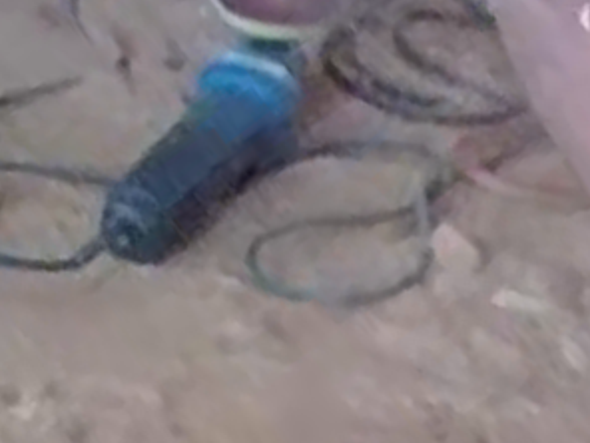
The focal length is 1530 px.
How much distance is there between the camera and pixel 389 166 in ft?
3.668

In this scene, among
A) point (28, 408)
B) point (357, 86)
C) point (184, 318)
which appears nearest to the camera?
point (28, 408)

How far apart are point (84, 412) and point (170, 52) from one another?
44.8 centimetres

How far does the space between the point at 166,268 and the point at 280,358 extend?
0.115 meters

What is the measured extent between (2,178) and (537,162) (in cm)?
39.0

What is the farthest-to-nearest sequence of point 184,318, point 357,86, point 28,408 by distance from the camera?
point 357,86 > point 184,318 > point 28,408

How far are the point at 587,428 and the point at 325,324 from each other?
0.513ft

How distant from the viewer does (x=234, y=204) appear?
102.6 centimetres

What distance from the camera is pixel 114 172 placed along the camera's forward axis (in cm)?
106.7

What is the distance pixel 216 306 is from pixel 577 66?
24.12 inches

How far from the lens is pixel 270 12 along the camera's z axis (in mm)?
1062

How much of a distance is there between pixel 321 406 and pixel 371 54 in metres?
0.498

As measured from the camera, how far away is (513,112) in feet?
4.001

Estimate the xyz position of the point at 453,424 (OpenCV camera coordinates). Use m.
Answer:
(0.084, 0.109, 0.838)

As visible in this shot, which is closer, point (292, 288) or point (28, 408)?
point (28, 408)

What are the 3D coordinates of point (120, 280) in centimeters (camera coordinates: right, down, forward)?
(-10.6, 3.6, 92.7)

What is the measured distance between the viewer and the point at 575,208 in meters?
1.082

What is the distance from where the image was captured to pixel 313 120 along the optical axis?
1.133 m

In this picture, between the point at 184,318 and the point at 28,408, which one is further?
the point at 184,318

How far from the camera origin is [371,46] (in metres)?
1.280

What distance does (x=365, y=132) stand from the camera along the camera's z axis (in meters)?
1.145

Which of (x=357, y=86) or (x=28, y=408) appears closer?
(x=28, y=408)

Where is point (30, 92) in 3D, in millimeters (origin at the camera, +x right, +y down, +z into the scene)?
(-194, -95, 1117)
